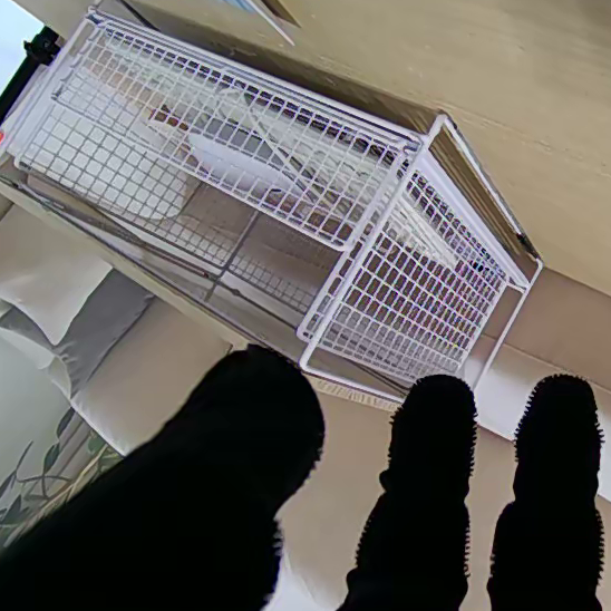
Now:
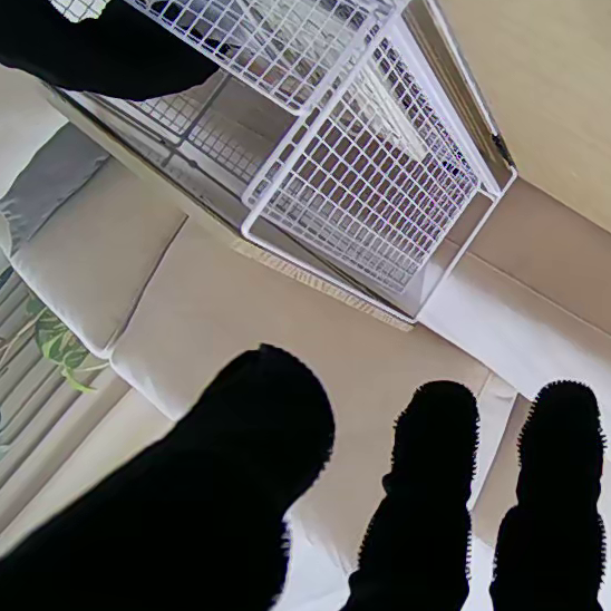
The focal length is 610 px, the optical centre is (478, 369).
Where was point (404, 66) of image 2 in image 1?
[432, 189]
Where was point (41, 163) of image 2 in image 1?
[93, 306]
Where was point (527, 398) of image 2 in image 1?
hidden
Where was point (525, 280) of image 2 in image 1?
[562, 363]
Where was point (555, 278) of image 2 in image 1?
[591, 357]
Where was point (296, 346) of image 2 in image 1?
[345, 452]
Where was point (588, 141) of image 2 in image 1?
out of view
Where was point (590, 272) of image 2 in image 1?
out of view
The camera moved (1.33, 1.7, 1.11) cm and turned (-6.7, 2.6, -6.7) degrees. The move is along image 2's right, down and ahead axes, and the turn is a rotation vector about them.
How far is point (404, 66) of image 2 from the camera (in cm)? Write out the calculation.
In image 1: (432, 189)
Lens distortion: small
Corrected for the turn = (432, 189) rotated by (6.7, -2.6, 6.7) degrees = (428, 102)
Shift in y = 102 - 66 = 36 px
Pixels from centre = 102 - 369 = -267 px
Depth = (focal length · move down - pixels from centre · move ahead) / shift = (610 · 1.7 - (-267) · 1.11) / 36 = (1037 - (-296.37)) / 36 = 1333.37 / 36 = 37.0 cm
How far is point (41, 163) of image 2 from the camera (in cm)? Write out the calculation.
In image 1: (93, 306)
Lens distortion: small
Corrected for the turn = (93, 306) rotated by (6.7, -2.6, 6.7) degrees = (58, 181)
Shift in y = 181 - 163 = 18 px
Pixels from centre = 181 - 369 = -188 px
Depth = (focal length · move down - pixels from centre · move ahead) / shift = (610 · 1.7 - (-188) · 1.11) / 18 = (1037 - (-208.68)) / 18 = 1245.68 / 18 = 69.2 cm
